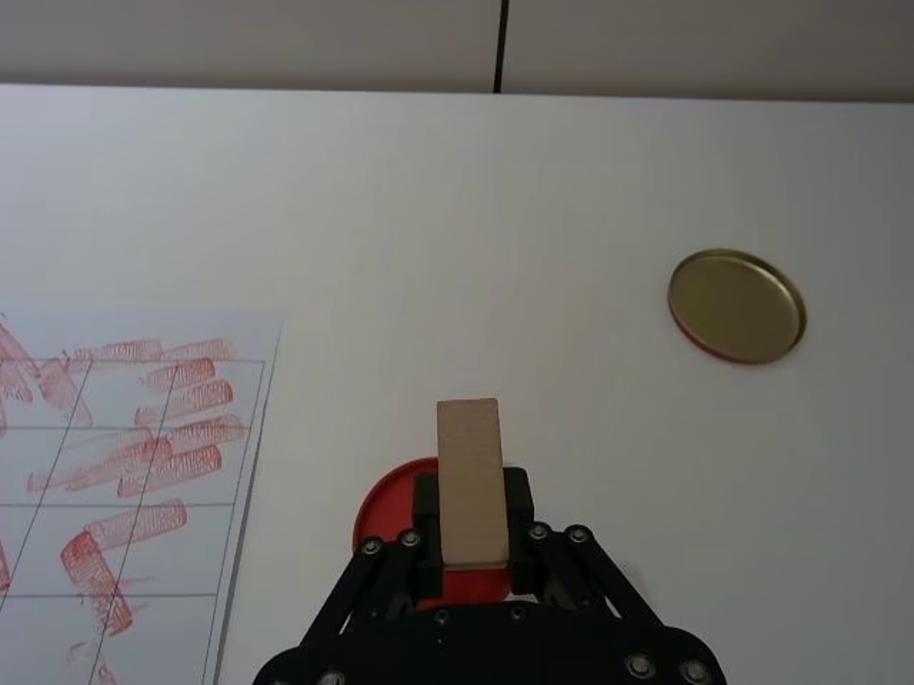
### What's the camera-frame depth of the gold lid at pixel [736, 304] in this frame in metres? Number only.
0.276

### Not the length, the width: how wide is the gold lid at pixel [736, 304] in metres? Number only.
0.067

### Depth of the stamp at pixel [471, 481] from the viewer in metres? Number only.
0.154

